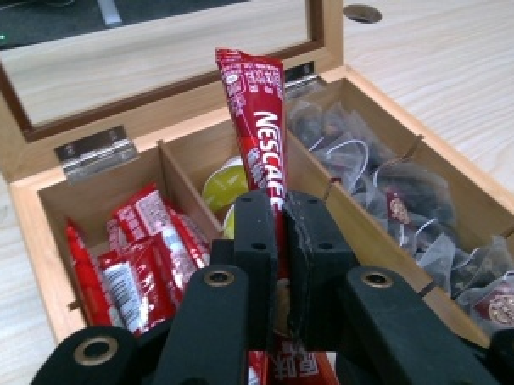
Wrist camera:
As the camera sees it, how much left or right, up or down, and forward or back does the wooden compartment box at pixel (173, 117) need to travel to get to the metal hinge at pixel (100, 151)?
Left 3.7 cm, then down 2.2 cm, then back 1.5 cm
Please say whether the metal hinge is too wide for gripper fingers that open to 5 cm.
No
